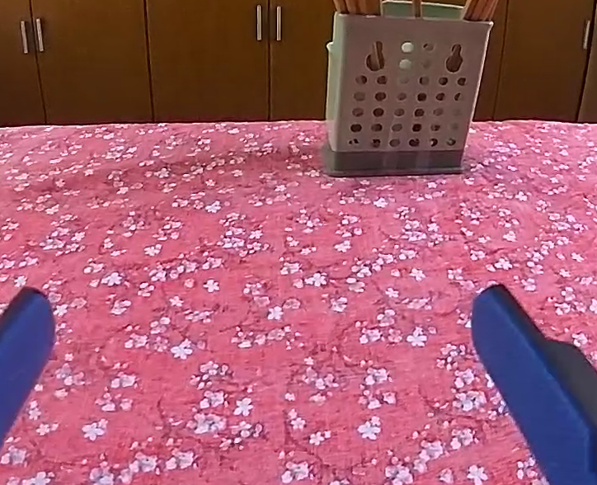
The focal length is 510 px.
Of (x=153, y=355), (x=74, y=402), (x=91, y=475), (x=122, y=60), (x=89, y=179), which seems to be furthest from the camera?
(x=122, y=60)

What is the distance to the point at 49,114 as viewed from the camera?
4.960 feet

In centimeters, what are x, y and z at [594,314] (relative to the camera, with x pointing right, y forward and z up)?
(19.4, 29.2, -5.5)

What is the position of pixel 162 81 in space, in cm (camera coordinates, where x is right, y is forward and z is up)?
(-42.9, 149.1, 49.9)

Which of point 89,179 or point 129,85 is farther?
point 129,85

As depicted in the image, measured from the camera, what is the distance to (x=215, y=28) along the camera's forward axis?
1.41 metres

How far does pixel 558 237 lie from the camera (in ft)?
1.19

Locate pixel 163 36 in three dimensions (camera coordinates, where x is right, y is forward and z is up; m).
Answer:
(-0.410, 1.409, 0.618)

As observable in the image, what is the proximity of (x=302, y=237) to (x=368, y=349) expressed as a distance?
11.1 centimetres

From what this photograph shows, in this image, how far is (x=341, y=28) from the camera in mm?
361

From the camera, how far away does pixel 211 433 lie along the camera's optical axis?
0.740 feet

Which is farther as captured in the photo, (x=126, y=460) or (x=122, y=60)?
(x=122, y=60)

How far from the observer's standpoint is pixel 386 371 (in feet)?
0.86

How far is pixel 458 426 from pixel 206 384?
127 millimetres

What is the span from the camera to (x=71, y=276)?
1.010ft

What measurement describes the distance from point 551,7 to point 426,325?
1.64 metres

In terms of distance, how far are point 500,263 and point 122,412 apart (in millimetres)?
259

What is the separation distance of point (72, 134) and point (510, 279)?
439 millimetres

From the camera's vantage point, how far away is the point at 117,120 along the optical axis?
1561 millimetres

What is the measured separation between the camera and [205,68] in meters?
1.48

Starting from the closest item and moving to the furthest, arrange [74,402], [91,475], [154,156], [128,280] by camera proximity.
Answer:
[91,475] < [74,402] < [128,280] < [154,156]

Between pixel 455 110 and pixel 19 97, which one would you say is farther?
pixel 19 97

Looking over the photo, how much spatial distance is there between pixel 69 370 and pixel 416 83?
33.2 cm
